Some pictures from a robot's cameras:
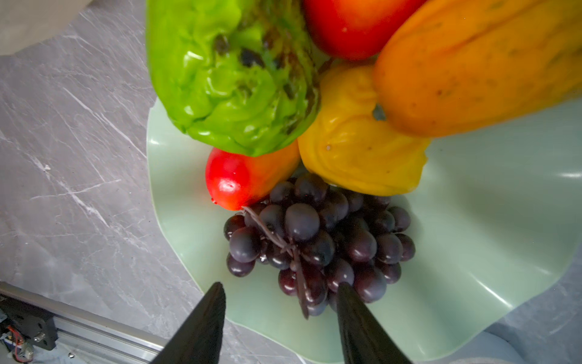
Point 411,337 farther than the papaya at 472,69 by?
7.8 centimeters
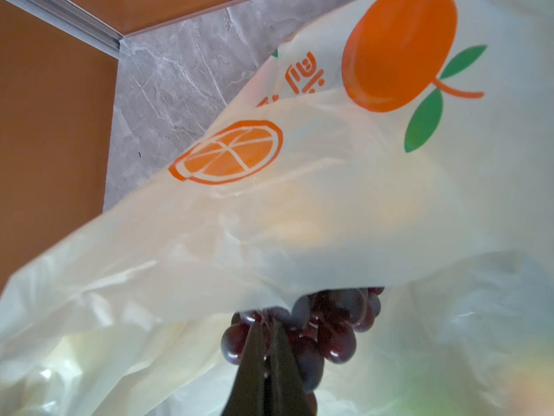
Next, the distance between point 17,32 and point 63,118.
14.5 centimeters
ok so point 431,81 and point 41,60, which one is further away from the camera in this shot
point 41,60
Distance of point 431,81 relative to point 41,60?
66.8 centimeters
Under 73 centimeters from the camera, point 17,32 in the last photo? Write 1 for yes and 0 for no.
1
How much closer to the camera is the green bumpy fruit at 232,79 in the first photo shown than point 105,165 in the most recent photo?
50.8 centimeters
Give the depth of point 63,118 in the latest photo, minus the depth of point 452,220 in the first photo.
35.1 centimeters
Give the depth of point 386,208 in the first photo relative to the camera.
16.0 centimeters
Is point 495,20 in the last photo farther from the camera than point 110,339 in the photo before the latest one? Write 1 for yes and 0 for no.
0
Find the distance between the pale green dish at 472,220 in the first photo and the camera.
12.4 centimeters
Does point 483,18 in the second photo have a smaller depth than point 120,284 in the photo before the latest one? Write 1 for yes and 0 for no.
1
